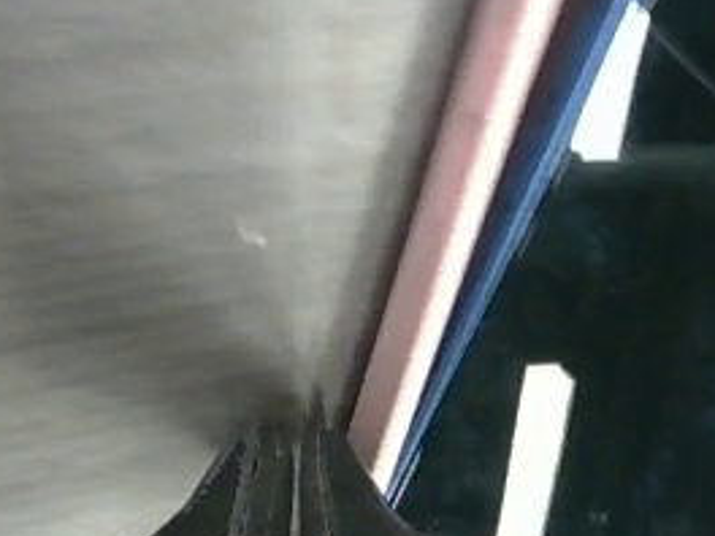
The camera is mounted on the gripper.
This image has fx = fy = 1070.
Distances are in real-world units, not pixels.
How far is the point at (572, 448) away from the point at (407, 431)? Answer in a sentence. The point at (572, 448) and the point at (407, 431) sit about 0.030 m from each other.
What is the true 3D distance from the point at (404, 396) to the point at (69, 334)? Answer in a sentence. Taking depth into account, the point at (404, 396) and the point at (69, 334) are 0.048 m apart.
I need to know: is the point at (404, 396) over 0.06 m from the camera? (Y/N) Y
